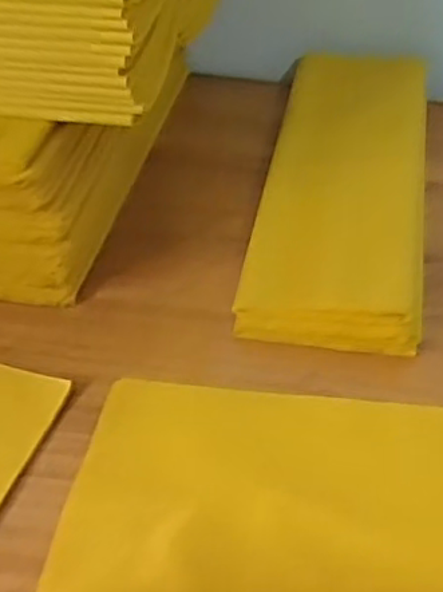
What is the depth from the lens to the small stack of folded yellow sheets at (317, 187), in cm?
59.8
